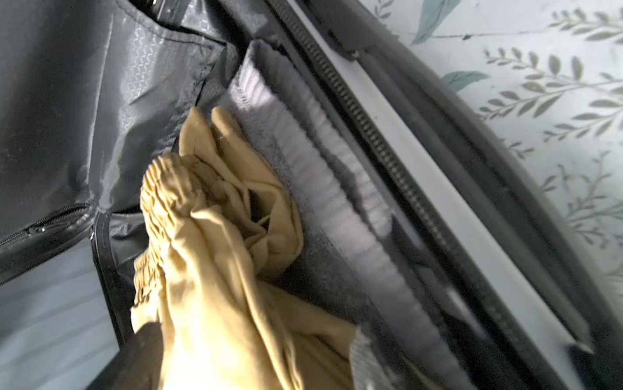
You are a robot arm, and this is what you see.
1. In the actual world, the spot at (293, 13) is how far from the spot at (88, 350)?
79.0 cm
2. How far off is the spot at (28, 224) from whoever took this picture?
25.8 cm
3. The spot at (356, 293) or the spot at (293, 13): which one is farther away from the camera?
the spot at (356, 293)
4. From where the camera sits, does the spot at (88, 350) lie nearer than the spot at (204, 252)? Reply YES or NO.
NO
5. hey which is further back, the spot at (60, 307) or the spot at (77, 79)
the spot at (60, 307)
6. How far would I have to move to get from the spot at (356, 293) to the spot at (204, 252) in a straight line?
7.3 cm
7. Distance from the spot at (60, 307) to the spot at (28, 224)?
44.4 cm
